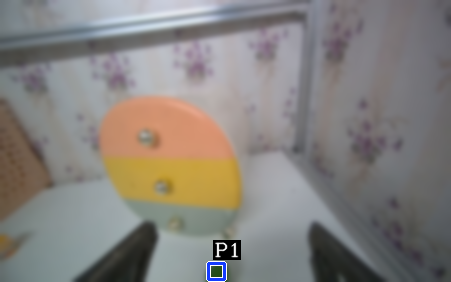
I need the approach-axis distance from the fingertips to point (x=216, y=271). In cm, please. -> about 6.0cm
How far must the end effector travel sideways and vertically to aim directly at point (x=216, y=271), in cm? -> left by 1.6cm, down by 16.7cm
